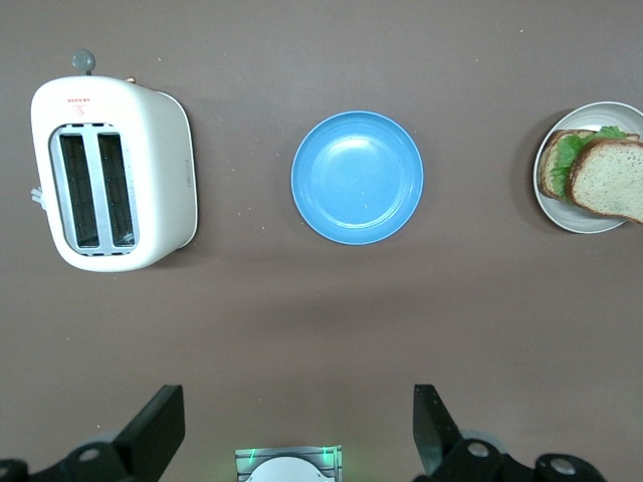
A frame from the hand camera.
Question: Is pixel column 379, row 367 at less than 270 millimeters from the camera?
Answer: no

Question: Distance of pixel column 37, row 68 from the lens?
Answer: 55.8 centimeters

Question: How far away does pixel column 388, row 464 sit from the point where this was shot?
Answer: 72.4 centimeters

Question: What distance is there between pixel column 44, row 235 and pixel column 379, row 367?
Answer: 58.8 centimeters

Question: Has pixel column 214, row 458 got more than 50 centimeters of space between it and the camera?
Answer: yes

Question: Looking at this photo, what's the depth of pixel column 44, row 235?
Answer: 60.9 centimeters

